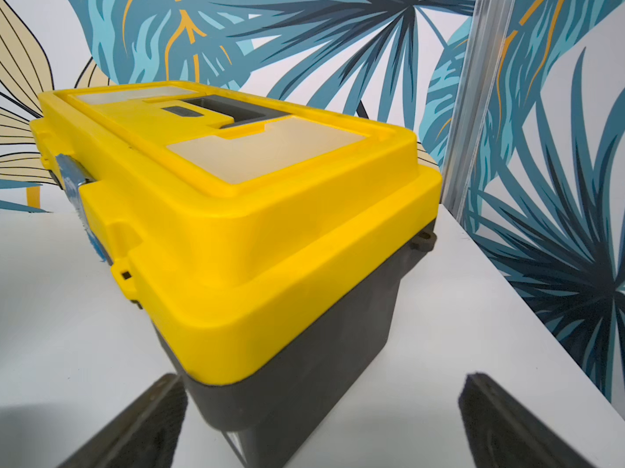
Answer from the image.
- From this vantage point, how far off is pixel x=196, y=32 in meters?
= 0.393
- Would you say pixel x=339, y=453 sits under 0.1 metres away from the camera?
= no
- i need the depth for pixel x=2, y=104
Answer in meters.
= 0.421
- Which of pixel x=72, y=349 and pixel x=288, y=326 is the camera farther from?
= pixel x=72, y=349
- What's the camera depth reading for pixel x=26, y=378 in meters?
= 0.255
